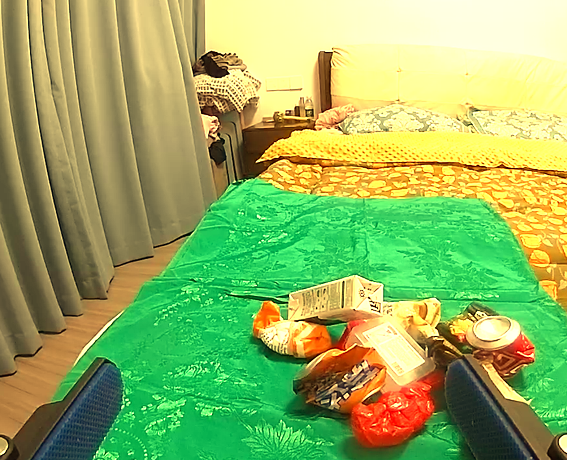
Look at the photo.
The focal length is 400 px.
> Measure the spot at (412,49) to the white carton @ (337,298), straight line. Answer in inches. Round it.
About 91 inches
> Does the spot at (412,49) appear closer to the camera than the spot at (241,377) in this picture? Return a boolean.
False
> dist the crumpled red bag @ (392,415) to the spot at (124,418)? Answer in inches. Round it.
About 11 inches
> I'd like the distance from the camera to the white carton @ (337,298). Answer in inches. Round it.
About 17 inches
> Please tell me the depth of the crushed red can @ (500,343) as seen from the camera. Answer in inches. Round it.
About 15 inches
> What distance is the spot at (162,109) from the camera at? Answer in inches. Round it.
About 74 inches
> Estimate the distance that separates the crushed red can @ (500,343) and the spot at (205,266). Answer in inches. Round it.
About 20 inches
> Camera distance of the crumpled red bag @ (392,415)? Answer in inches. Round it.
About 13 inches
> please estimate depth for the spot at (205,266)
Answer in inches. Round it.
About 28 inches
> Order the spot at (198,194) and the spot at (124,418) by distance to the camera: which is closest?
The spot at (124,418)
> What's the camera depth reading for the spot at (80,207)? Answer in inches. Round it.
About 57 inches
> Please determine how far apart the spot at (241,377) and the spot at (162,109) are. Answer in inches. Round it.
About 69 inches
